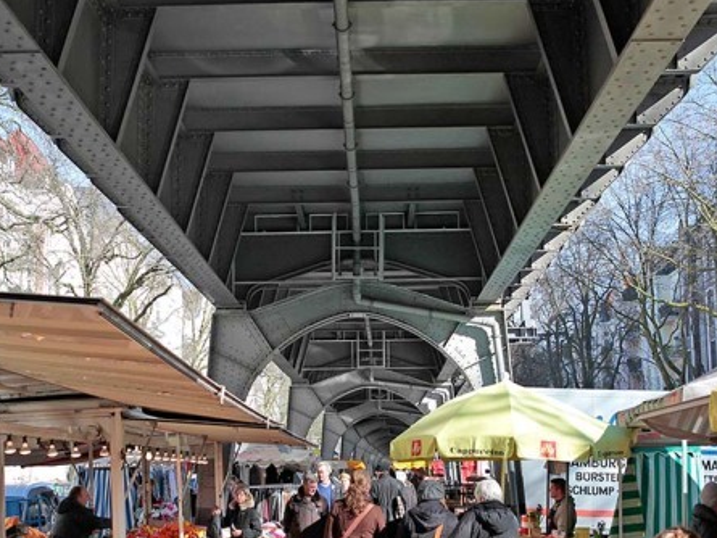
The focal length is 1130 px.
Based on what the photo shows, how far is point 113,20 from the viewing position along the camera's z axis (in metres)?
9.82

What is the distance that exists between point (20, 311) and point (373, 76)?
6563mm

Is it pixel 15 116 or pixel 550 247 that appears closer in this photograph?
pixel 550 247

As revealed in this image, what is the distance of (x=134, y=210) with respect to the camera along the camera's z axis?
1216 centimetres

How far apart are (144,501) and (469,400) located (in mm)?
8852

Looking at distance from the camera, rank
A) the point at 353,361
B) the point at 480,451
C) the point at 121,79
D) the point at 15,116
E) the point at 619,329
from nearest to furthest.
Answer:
1. the point at 121,79
2. the point at 480,451
3. the point at 15,116
4. the point at 353,361
5. the point at 619,329

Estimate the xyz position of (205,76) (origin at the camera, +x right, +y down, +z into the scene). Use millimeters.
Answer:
(-1566, -1967, 11642)

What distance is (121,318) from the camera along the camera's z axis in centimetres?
575

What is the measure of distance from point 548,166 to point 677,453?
5945mm

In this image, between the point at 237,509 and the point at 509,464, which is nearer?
the point at 237,509

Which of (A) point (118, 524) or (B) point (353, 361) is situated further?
(B) point (353, 361)

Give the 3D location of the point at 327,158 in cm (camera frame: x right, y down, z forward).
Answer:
(-42, -149, 1544)

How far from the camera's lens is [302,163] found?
15.4 m

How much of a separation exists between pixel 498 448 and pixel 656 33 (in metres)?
5.68

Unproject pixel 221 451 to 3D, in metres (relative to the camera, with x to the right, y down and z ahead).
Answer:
(-2.73, 3.64, 22.44)

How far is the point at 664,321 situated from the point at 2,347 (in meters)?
46.4

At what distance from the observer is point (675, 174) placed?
31.1m

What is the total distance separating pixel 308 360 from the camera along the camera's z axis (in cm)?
3530

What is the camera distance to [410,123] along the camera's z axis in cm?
1359

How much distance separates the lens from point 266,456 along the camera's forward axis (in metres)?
35.1

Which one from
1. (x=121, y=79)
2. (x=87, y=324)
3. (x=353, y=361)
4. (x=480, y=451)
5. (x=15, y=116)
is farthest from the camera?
(x=353, y=361)

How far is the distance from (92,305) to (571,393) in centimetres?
1448

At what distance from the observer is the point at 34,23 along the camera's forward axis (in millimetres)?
7864
